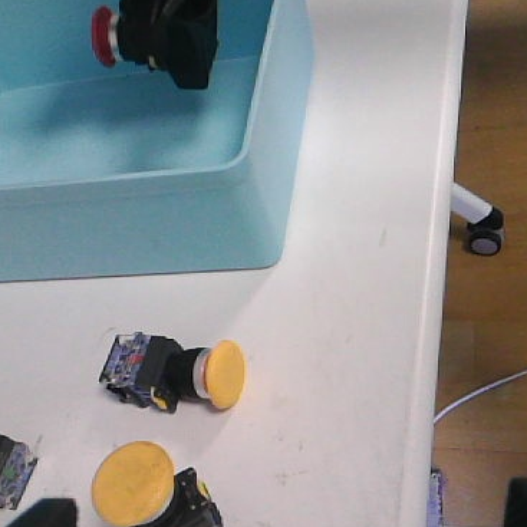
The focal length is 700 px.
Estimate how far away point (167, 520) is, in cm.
32.3
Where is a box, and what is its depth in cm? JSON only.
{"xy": [15, 158], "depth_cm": 55.8}
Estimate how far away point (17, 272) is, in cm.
47.9
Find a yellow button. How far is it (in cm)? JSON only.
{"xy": [132, 481], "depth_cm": 30.9}
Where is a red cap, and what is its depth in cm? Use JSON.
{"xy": [101, 22], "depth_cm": 44.7}
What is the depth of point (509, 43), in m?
1.611
